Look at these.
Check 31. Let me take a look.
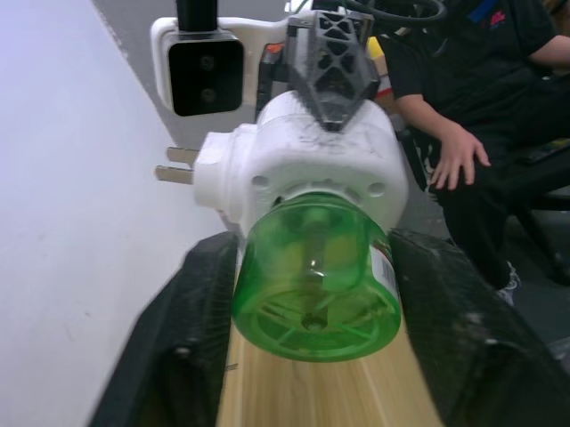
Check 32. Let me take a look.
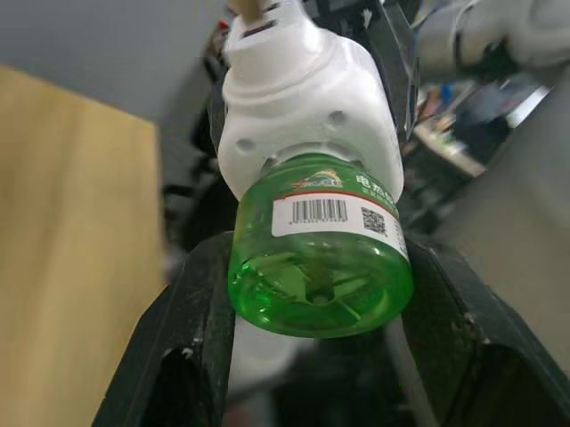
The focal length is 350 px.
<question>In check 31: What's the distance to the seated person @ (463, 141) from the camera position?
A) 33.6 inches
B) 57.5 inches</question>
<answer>A</answer>
